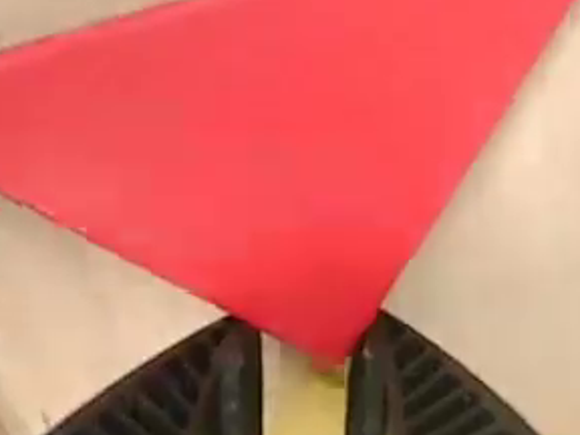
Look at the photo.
- depth reading for the large red triangle at (272, 156): 132mm.
- pixel (458, 67) z distance from camera: 130mm.
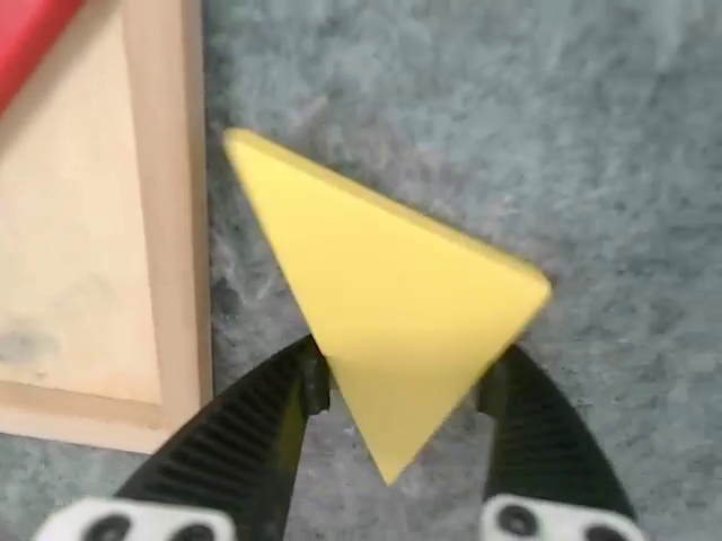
- depth reading for the yellow triangle at (385, 293): 108mm.
- pixel (70, 329) z distance from camera: 131mm.
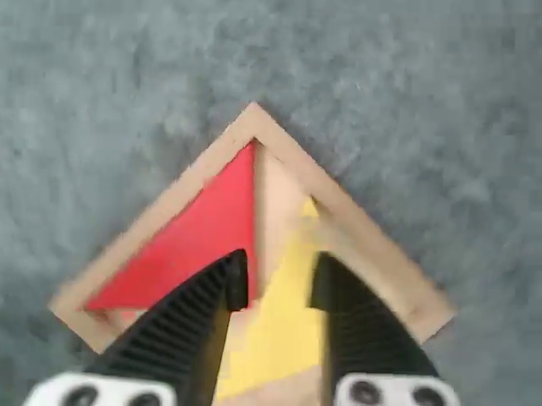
- depth reading for the red triangle at (196, 245): 170mm.
- pixel (150, 253) z distance from camera: 171mm.
